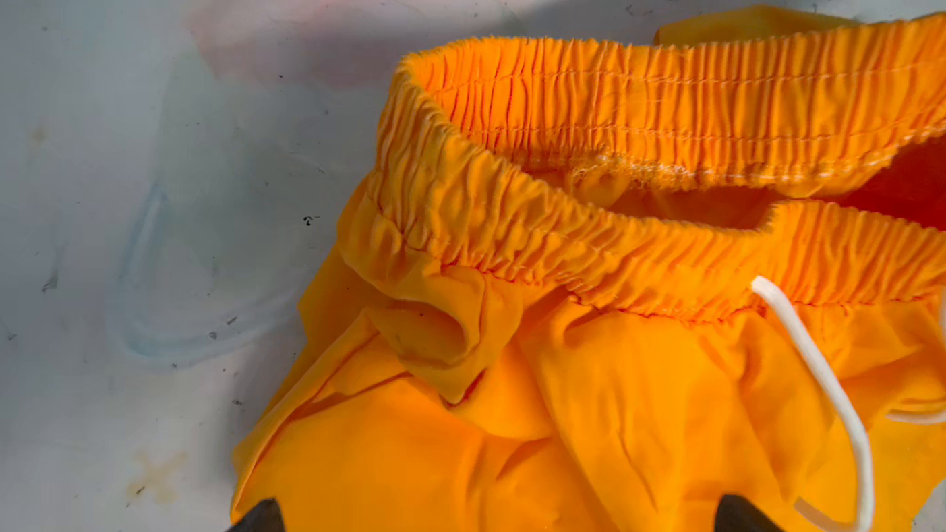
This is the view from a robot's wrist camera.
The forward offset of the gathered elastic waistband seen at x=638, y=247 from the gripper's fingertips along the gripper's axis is 6.0 cm.
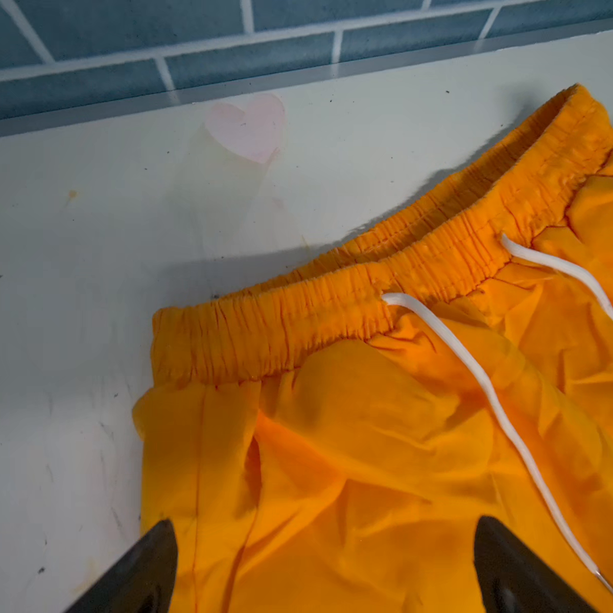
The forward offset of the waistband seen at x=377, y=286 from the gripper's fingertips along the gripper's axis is 12.1 cm.
